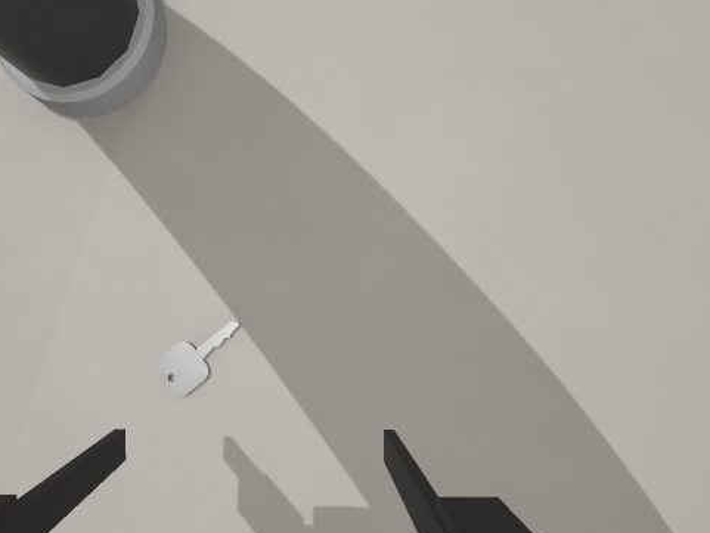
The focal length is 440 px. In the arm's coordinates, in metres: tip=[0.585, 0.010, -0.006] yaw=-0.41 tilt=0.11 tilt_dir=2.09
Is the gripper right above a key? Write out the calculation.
Key: pixel (191, 362)
Where the gripper would land: (283, 405)
Offset right in the picture ≈ -0.048 m
Offset up in the picture ≈ 0.022 m
Picture right, in the arm's axes = (cos(yaw), sin(yaw)) = (cos(-0.41), sin(-0.41)) = (0.917, -0.399)
Picture up, in the arm's axes = (-sin(yaw), cos(yaw)) = (0.399, 0.917)
Move = offset right × picture right + offset up × picture up = -0.048 × (0.917, -0.399) + 0.022 × (0.399, 0.917) = (-0.035, 0.039) m
Target = tip + move = (0.585, 0.010) + (-0.035, 0.039) = (0.550, 0.049) m
Length of the move = √((-0.035)² + 0.039²) = 0.052 m
Lined up (within 0.02 m)? 0.052 ≥ 0.02, so no
